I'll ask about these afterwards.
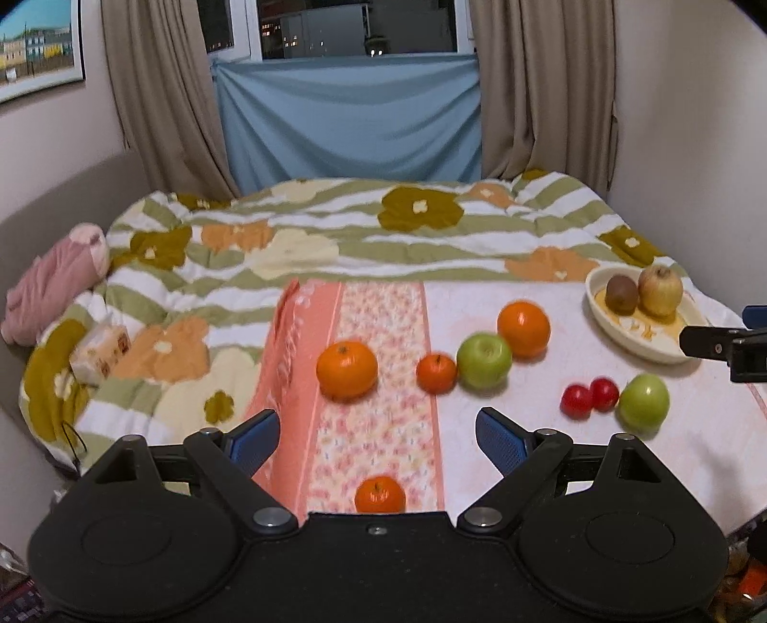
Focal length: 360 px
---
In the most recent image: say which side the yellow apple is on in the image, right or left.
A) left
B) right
B
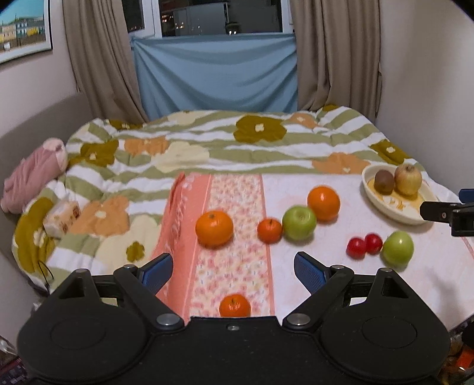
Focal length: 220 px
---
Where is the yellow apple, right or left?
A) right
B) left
A
